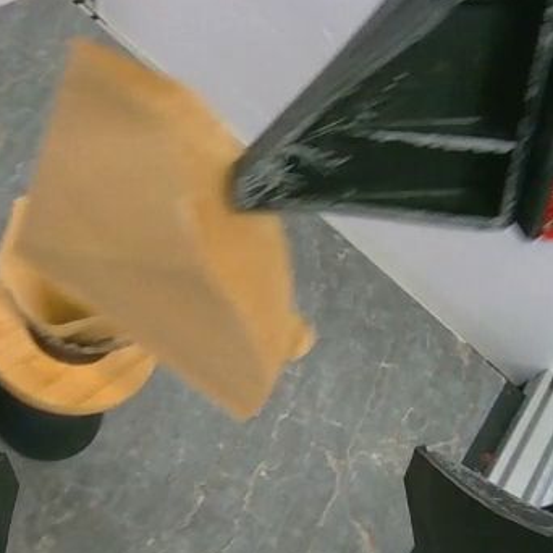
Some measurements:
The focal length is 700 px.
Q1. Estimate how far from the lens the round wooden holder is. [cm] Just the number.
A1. 43.3

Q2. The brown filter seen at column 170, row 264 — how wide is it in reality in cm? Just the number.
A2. 9.6

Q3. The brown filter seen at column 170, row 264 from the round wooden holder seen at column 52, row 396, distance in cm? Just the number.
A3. 25.0

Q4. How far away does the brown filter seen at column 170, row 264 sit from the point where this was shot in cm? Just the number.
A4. 20.3

